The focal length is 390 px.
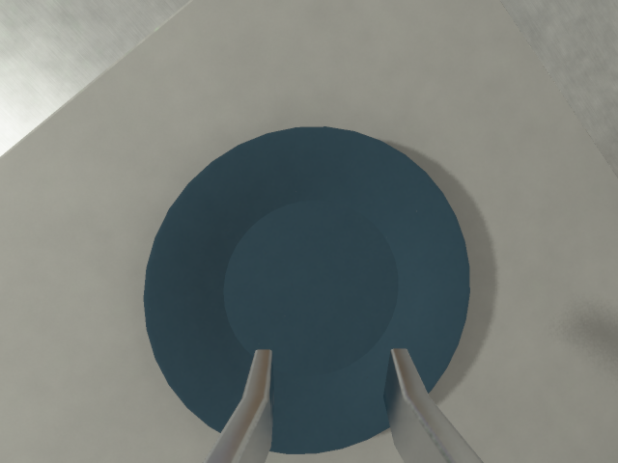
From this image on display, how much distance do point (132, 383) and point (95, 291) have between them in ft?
0.21

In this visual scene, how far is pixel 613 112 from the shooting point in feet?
3.92

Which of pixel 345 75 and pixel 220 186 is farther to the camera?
pixel 345 75

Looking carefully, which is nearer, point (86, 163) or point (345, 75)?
point (86, 163)

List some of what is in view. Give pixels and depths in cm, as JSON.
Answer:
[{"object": "plate", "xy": [306, 283], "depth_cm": 26.7}]

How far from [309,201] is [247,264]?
0.06 metres

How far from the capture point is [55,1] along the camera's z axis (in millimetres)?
882

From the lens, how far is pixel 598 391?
329 millimetres

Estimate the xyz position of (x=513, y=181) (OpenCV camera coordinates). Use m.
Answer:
(0.155, -0.038, 0.296)

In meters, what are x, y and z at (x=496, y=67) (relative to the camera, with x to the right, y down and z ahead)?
(0.138, -0.121, 0.286)

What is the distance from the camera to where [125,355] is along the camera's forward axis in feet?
0.83

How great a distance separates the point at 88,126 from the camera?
0.24 m

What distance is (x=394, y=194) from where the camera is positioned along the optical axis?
26.5cm

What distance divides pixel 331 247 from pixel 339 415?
116mm

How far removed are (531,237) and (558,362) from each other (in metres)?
0.11

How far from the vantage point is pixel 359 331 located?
27.8cm

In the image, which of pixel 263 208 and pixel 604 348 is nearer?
pixel 263 208

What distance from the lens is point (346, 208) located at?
0.880ft
